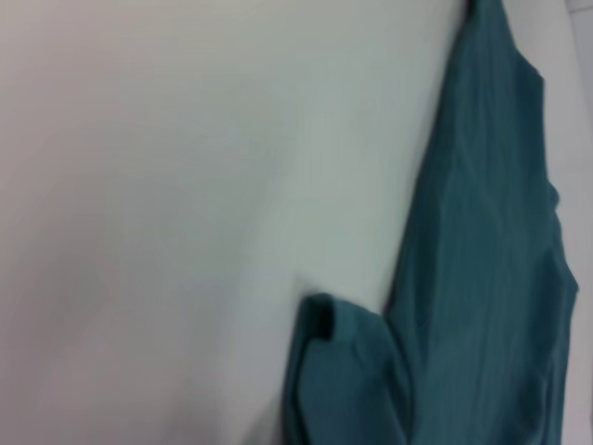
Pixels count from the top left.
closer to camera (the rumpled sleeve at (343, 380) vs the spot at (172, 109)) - The spot at (172, 109)
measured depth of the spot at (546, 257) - 61.1 cm
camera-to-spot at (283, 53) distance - 23.0 cm
